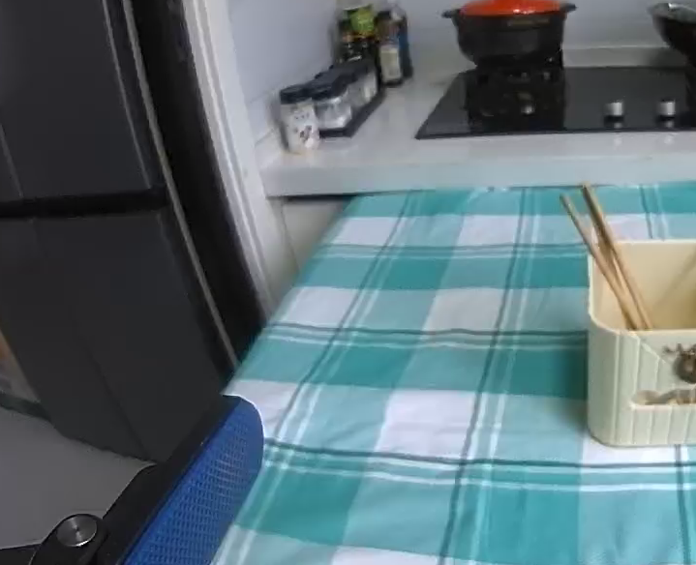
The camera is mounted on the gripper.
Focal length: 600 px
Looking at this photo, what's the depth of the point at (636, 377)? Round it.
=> 39 centimetres.
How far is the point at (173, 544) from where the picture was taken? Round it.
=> 9 centimetres.
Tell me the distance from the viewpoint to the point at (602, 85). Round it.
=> 103 centimetres.
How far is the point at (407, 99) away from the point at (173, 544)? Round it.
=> 117 centimetres.
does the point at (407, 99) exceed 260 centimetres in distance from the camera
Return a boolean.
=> False
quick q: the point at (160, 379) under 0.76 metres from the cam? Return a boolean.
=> False
